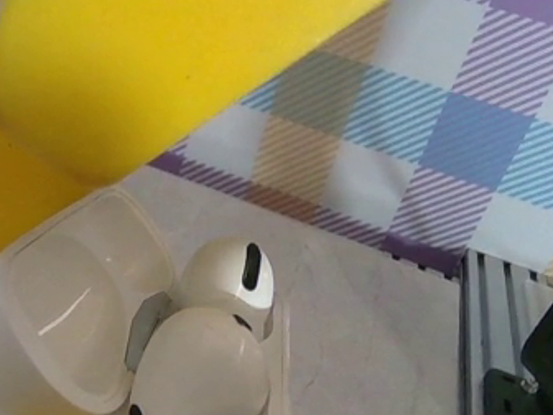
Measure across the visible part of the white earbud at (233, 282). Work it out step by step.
Real size ≈ 1.3 cm
Opposite edges: (187, 265), (274, 297)
Size in the image = √((274 - 187)² + (297 - 265)²) = 93 px
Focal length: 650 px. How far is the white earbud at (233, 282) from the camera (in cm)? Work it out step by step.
Depth = focal length × real size / size in the image = 650 × 1.3 / 93 = 9.1 cm
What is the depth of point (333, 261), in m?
0.661
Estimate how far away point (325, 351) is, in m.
0.542
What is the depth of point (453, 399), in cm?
52.7
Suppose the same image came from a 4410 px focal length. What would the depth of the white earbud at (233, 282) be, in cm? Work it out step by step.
Depth = focal length × real size / size in the image = 4410 × 1.3 / 93 = 61.6 cm
